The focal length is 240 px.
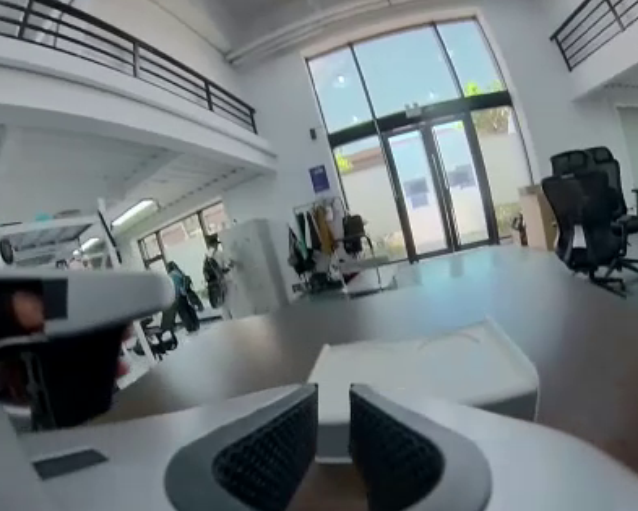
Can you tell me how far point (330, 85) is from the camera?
4273 millimetres

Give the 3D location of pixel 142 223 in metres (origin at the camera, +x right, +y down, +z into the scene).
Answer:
(-4.623, -0.865, 5.667)

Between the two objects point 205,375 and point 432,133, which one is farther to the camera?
point 432,133

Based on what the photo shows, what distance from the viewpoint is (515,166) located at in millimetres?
3595

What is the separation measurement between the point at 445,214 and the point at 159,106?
4.54m

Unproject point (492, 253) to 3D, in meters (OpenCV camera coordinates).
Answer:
(2.857, -0.042, 3.503)

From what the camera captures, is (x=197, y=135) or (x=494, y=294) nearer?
(x=494, y=294)

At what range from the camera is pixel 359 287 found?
3267 mm

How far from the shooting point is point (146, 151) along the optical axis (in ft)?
8.91

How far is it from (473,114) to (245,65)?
4.60 m

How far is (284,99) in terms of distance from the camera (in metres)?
4.27

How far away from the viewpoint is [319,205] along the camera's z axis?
4.13 m

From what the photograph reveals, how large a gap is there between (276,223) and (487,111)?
4.54m

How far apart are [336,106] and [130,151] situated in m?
3.58

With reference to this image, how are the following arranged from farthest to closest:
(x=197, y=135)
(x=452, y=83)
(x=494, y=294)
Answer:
1. (x=452, y=83)
2. (x=197, y=135)
3. (x=494, y=294)

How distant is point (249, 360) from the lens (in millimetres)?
613

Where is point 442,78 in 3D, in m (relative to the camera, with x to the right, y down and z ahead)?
(2.260, -3.346, 3.710)

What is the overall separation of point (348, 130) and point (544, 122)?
3.65 metres

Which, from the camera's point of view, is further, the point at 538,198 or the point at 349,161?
the point at 349,161

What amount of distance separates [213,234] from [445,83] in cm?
545.1

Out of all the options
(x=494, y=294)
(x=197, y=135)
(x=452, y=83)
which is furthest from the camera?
(x=452, y=83)

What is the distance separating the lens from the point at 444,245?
14.035 feet

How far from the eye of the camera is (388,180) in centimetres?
434.7
